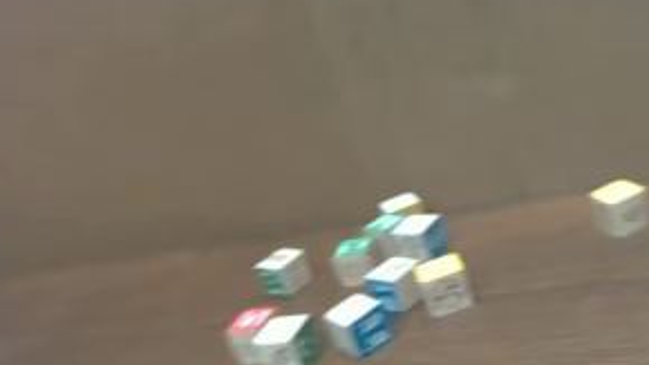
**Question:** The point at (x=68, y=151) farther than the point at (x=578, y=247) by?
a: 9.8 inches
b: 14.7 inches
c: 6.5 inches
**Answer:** b

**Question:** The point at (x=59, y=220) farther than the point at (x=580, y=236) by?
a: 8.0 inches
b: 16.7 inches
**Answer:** b

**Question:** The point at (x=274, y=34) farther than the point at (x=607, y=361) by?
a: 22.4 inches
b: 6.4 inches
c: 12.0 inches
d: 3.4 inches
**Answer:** c

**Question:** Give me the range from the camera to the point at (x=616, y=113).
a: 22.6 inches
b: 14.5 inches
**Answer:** a

